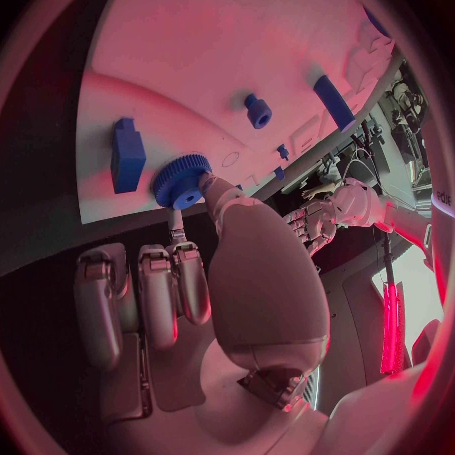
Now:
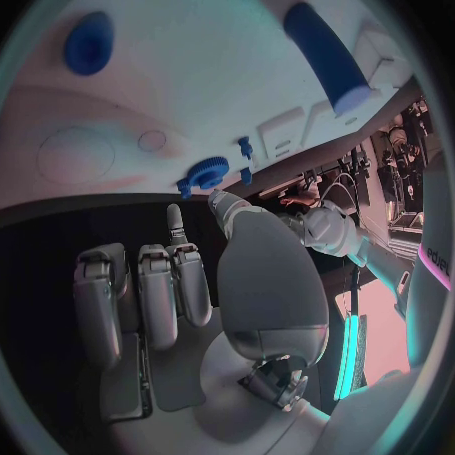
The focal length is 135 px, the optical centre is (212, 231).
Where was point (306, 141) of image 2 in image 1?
[322, 134]
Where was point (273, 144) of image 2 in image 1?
[300, 144]
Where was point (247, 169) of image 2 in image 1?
[279, 168]
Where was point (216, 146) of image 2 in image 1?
[263, 155]
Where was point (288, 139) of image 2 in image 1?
[310, 137]
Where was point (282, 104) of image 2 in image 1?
[306, 117]
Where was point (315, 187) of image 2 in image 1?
[335, 168]
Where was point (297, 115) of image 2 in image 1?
[315, 120]
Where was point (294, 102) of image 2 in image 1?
[313, 113]
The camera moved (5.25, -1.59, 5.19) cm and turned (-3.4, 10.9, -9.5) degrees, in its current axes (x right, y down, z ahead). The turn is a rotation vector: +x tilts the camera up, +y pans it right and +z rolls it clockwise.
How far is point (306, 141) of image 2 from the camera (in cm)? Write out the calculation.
In image 1: (322, 134)
Lens distortion: too large to triangulate
Depth by eye ≈ 16.6 cm
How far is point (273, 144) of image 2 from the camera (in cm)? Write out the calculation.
In image 1: (300, 144)
Lens distortion: too large to triangulate
Depth by eye ≈ 15.6 cm
